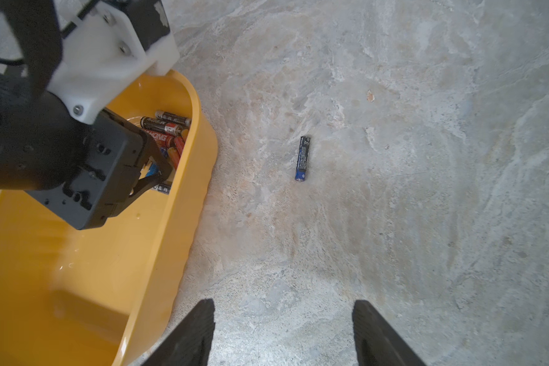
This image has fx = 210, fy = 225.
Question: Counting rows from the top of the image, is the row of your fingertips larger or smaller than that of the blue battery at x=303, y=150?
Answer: Larger.

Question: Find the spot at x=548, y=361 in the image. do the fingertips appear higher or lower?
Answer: Higher.

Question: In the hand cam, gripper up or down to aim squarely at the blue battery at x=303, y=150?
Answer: up

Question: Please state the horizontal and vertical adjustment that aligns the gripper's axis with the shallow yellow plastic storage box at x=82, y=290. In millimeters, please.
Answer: 212 to the left; 101 down

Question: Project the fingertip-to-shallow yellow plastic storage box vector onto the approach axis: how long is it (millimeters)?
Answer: 90

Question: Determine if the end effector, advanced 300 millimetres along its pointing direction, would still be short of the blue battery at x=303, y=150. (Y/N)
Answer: N.

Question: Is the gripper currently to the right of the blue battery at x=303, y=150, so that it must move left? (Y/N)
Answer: N.

